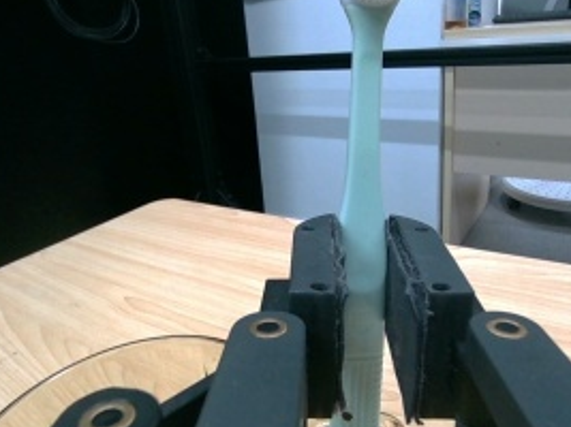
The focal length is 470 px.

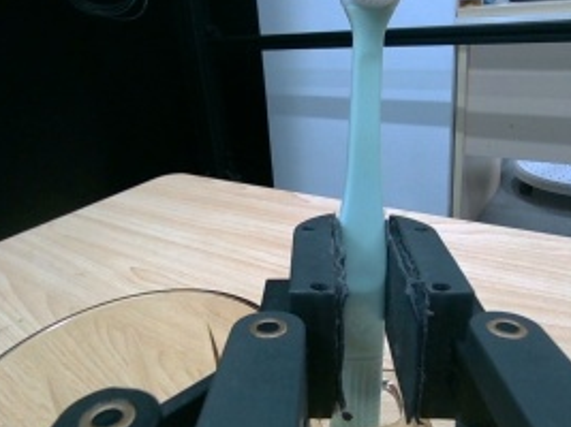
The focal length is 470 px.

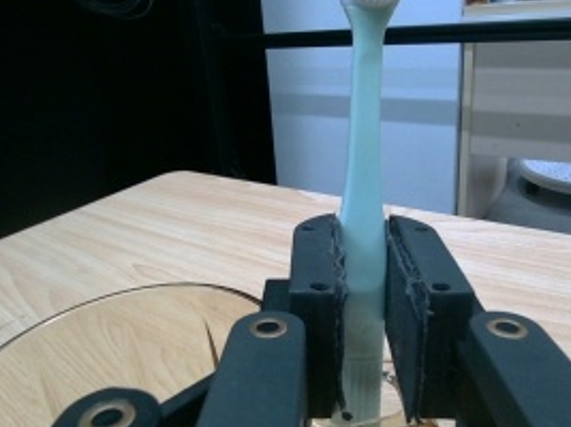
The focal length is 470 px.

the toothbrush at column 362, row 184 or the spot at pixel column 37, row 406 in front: toothbrush at column 362, row 184
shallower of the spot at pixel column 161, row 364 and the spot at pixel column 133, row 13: spot at pixel column 161, row 364
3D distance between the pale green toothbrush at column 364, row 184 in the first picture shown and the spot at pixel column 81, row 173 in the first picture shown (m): 1.4
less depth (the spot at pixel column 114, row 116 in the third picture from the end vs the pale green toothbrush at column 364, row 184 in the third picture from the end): pale green toothbrush at column 364, row 184 in the third picture from the end
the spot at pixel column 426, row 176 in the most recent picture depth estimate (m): 1.5
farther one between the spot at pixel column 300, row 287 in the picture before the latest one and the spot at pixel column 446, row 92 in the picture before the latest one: spot at pixel column 446, row 92 in the picture before the latest one
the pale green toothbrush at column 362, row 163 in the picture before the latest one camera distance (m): 0.1
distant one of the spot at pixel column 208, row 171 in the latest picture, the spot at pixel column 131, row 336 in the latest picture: spot at pixel column 208, row 171 in the latest picture
